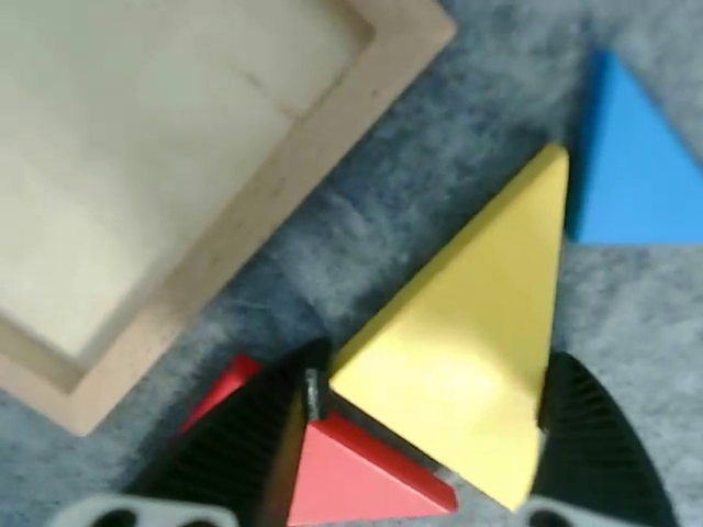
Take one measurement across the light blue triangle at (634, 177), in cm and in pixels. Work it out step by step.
Physical span ≈ 3.0 cm
Edges: (634, 78), (634, 244)
Span in the image = 244 - 78 = 166 px
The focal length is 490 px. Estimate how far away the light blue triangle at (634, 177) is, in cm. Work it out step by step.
Distance from the camera = focal length · physical span / span in the image = 490 · 3.0 / 166 = 8.9 cm
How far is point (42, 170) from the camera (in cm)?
9.9
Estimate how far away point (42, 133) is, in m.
0.097
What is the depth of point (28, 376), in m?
0.111
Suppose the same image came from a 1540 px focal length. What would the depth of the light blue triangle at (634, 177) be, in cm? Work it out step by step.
Distance from the camera = focal length · physical span / span in the image = 1540 · 3.0 / 166 = 27.8 cm
